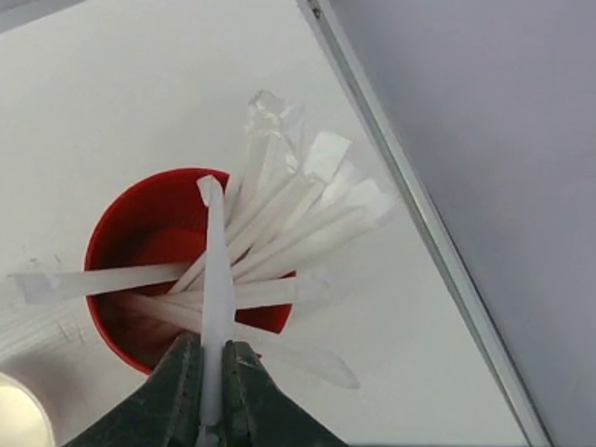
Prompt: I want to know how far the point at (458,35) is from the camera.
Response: 0.448 meters

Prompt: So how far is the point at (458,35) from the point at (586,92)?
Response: 0.105 meters

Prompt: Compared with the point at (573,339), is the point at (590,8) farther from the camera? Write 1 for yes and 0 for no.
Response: 0

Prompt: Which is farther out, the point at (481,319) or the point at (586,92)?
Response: the point at (481,319)

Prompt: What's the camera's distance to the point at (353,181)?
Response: 0.236 meters

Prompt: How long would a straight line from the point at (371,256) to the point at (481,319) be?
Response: 0.108 meters

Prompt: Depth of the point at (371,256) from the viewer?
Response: 0.483 meters

